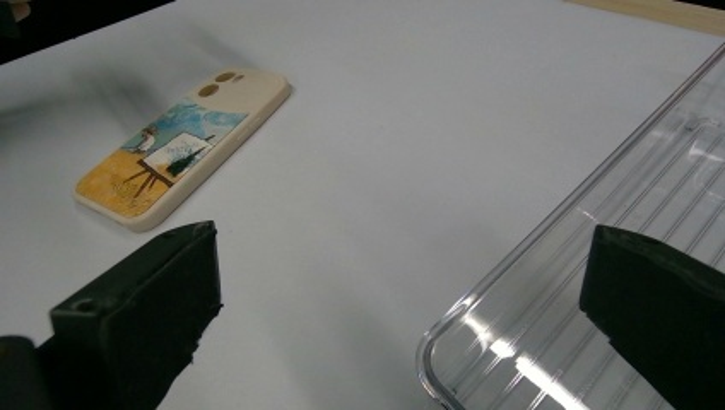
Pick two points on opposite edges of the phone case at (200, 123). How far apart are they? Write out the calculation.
Actual size: about 16.6 cm
Edge pixels: (107, 214), (257, 70)
Size in pixels = sqrt((257 - 107)^2 + (214 - 70)^2) = 208 px
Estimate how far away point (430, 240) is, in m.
0.204
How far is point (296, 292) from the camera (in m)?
0.197
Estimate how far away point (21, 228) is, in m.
0.259
